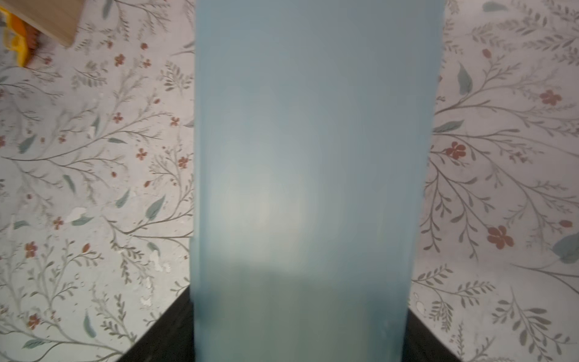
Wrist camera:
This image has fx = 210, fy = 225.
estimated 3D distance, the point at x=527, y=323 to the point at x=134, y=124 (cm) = 42.8
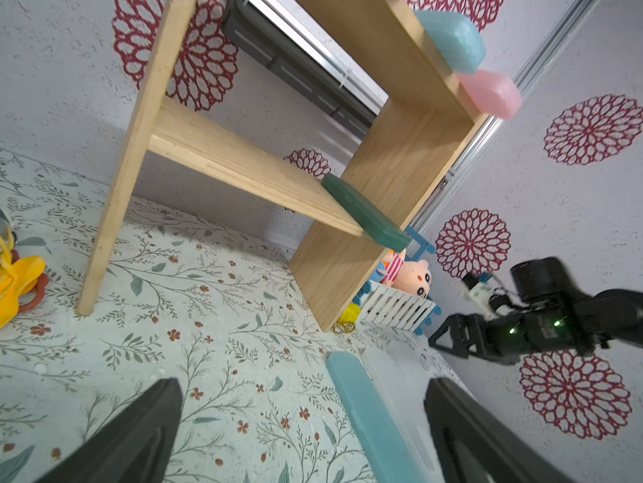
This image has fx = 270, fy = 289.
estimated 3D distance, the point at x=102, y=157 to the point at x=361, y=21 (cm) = 52.3
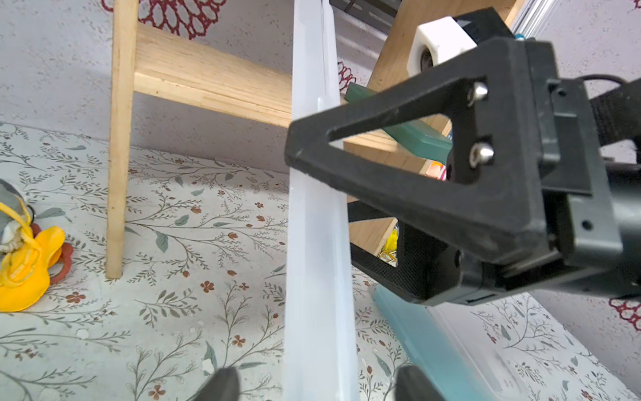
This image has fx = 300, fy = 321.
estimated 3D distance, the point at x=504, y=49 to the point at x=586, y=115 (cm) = 3.6
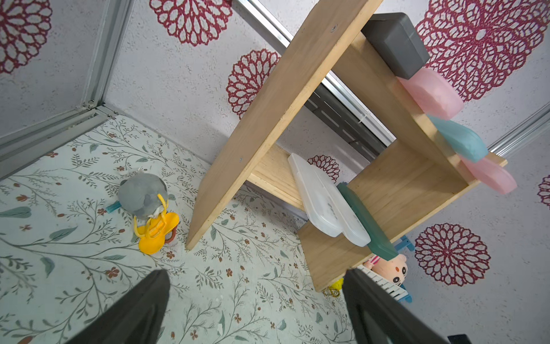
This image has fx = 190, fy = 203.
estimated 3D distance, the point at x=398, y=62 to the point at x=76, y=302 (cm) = 47.5
